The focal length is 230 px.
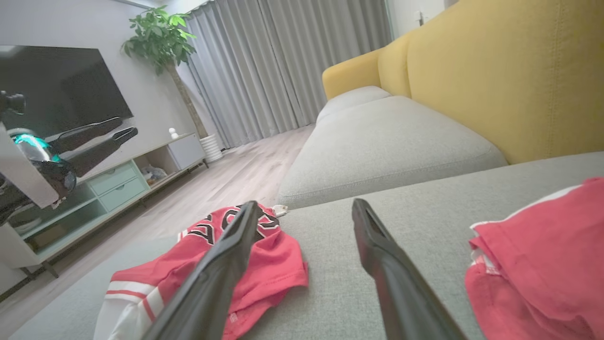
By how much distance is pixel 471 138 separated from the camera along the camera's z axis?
1.748 feet

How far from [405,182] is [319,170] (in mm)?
221

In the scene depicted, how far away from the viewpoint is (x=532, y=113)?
431 mm

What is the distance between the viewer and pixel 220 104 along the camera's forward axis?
3.77 m

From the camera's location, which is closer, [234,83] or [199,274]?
[199,274]

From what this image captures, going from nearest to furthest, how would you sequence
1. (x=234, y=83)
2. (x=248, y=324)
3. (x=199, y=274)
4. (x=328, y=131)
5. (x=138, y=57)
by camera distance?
1. (x=199, y=274)
2. (x=248, y=324)
3. (x=328, y=131)
4. (x=138, y=57)
5. (x=234, y=83)

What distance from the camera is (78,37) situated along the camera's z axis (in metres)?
2.15

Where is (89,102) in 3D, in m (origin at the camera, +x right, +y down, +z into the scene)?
(-1.968, -0.802, 2.070)

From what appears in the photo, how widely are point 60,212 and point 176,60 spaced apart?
2.31 meters

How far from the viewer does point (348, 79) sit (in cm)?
252.5

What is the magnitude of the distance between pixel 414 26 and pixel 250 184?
77.37 inches

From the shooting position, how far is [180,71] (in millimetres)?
3416

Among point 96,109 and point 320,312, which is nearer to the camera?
point 320,312

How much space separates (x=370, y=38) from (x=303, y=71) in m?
0.98

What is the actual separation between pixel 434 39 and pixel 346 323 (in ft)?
3.45

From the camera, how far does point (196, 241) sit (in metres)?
0.27

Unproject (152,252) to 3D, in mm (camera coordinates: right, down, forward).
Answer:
(-306, 130, 468)

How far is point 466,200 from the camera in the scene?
0.970 feet

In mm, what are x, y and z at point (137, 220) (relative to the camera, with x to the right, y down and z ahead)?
(-1437, 276, 1999)

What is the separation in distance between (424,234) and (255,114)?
12.525 ft

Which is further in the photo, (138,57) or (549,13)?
(138,57)

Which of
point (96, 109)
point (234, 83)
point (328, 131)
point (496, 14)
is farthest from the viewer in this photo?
point (234, 83)

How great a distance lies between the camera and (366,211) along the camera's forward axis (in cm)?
9.7
